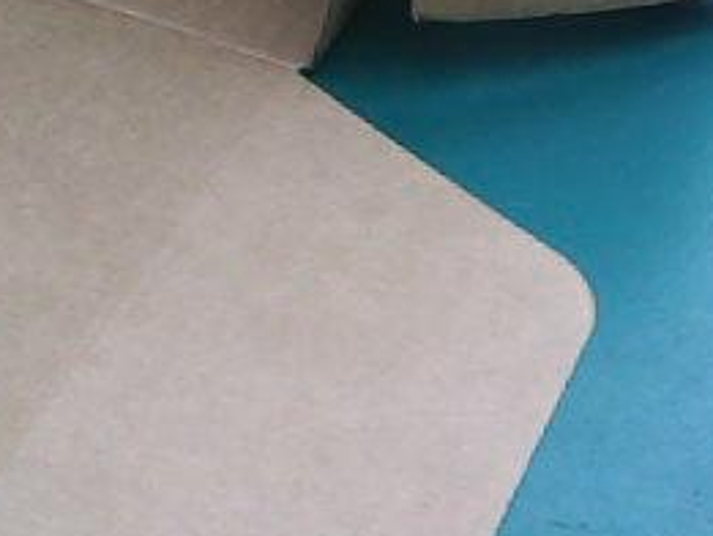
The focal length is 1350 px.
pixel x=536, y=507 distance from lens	28.1 cm.
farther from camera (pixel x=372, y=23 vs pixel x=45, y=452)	Pixel x=372, y=23.
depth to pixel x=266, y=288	31.6 cm.
